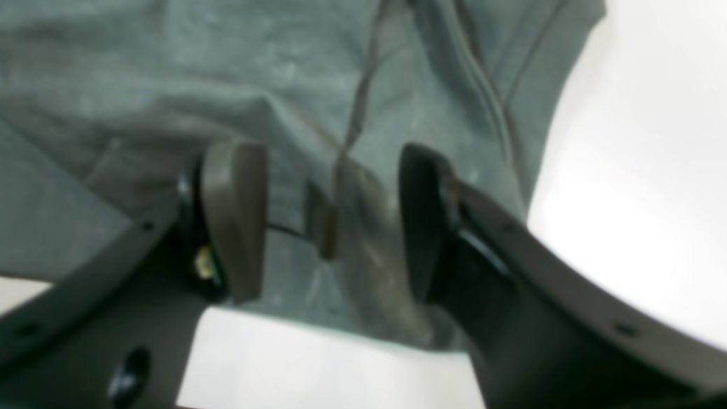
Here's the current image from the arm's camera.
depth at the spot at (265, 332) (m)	0.18
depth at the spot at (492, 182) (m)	0.14
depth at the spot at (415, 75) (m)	0.14
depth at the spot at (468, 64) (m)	0.14
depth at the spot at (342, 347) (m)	0.18
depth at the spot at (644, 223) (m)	0.17
